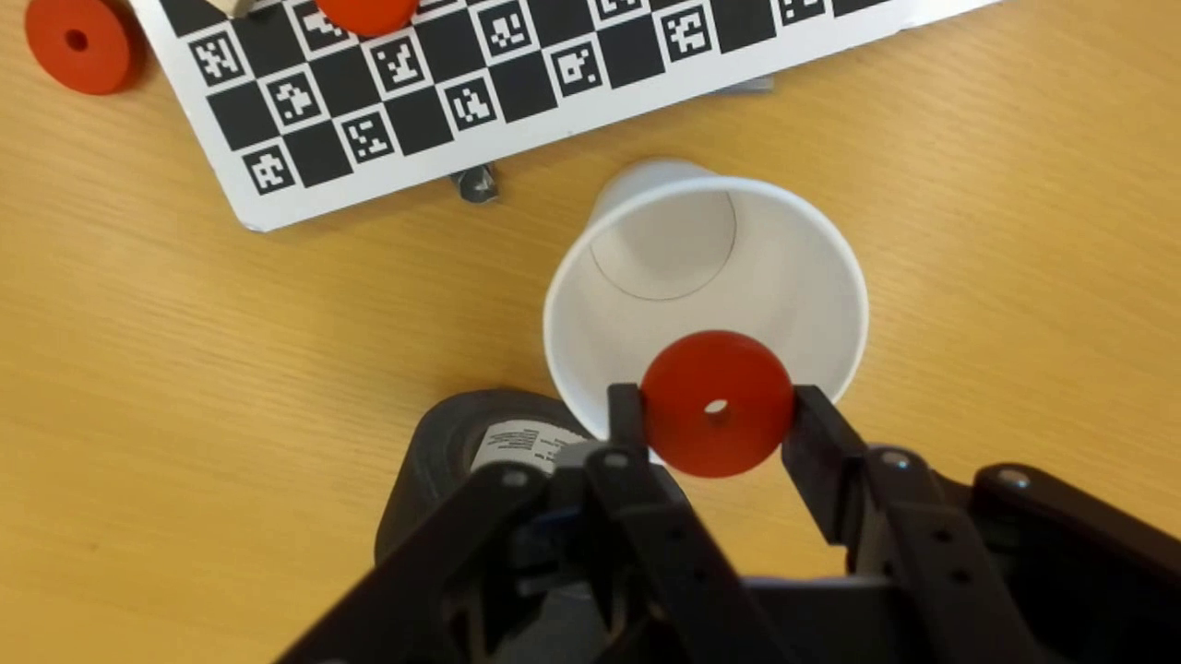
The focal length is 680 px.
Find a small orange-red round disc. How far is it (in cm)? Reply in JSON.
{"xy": [720, 399], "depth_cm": 16.3}
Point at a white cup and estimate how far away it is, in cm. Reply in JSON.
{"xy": [707, 252], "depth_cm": 28.4}
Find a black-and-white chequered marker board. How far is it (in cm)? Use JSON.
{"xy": [338, 118], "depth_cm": 24.5}
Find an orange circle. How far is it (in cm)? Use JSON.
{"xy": [84, 38], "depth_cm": 24.2}
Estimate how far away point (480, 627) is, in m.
0.101
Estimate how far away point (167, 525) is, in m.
0.346
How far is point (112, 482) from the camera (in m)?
0.334
